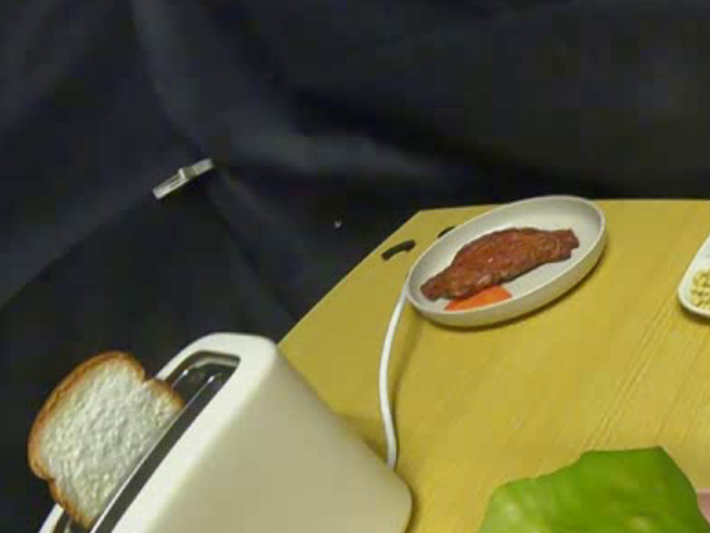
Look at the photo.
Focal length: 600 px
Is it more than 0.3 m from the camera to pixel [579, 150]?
Yes
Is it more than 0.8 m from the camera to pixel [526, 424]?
No
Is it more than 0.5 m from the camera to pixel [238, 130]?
Yes
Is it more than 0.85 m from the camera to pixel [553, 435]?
No
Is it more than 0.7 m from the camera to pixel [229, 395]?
No
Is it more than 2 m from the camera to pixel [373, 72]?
No
